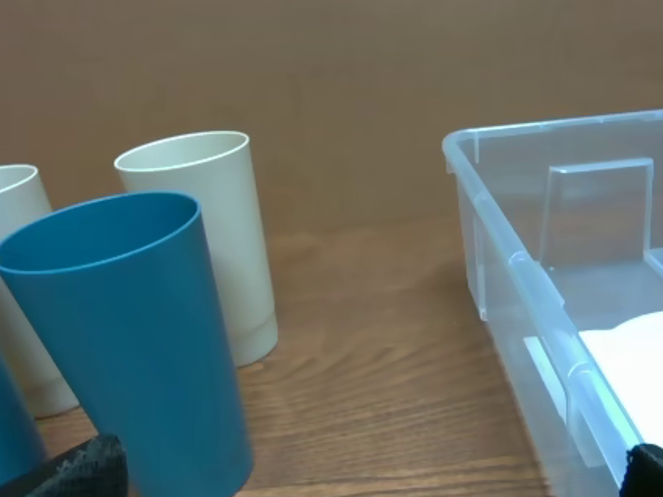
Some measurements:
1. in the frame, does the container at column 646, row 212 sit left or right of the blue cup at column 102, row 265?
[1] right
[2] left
1
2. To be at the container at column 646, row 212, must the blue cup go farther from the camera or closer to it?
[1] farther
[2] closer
1
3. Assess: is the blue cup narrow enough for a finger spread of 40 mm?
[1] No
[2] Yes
1
